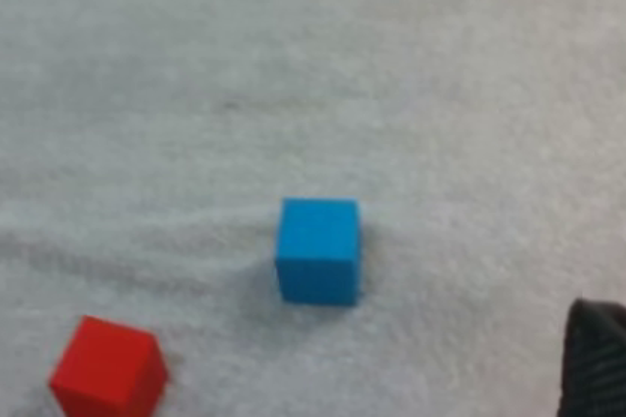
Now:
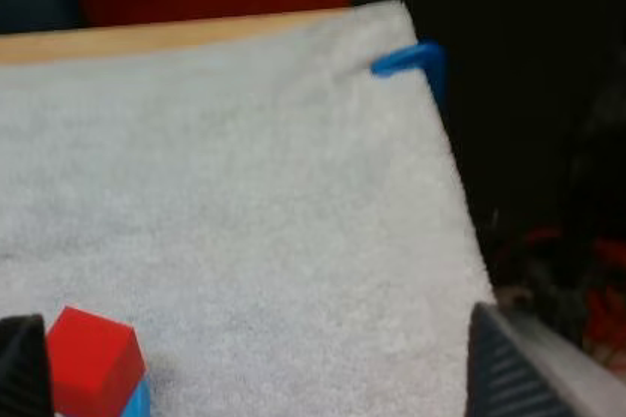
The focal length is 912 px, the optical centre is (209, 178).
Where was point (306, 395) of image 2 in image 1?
[530, 271]
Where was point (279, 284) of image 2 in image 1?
[511, 162]
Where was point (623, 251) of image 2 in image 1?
out of view
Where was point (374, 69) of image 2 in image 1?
out of view
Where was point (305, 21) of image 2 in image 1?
out of view
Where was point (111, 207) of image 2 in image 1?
[338, 71]
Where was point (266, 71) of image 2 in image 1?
out of view
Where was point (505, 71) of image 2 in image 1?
out of view
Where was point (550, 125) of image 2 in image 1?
out of view
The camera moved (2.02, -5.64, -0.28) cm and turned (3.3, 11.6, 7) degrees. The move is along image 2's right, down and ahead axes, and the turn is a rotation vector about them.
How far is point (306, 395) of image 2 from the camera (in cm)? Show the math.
In image 1: (530, 271)
Lens distortion: small
Without the rotation = (530, 271) rotated by (-3.3, -11.6, -7) degrees = (347, 291)
Shift in y = 291 - 395 = -104 px
Pixels from centre = 291 - 178 = 113 px
Depth = (focal length × move down - pixels from centre × move ahead) / shift = (912 × (-5.64) - 113 × (-0.28)) / (-104) = (-5143.68 - (-31.64)) / (-104) = -5112.04 / (-104) = 49.2 cm
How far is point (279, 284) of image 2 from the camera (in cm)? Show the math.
In image 1: (511, 162)
Lens distortion: small
Without the rotation = (511, 162) rotated by (-3.3, -11.6, -7) degrees = (316, 190)
Shift in y = 190 - 284 = -94 px
Pixels from centre = 190 - 178 = 12 px
Depth = (focal length × move down - pixels from centre × move ahead) / shift = (912 × (-5.64) - 12 × (-0.28)) / (-94) = (-5143.68 - (-3.36)) / (-94) = -5140.32 / (-94) = 54.7 cm
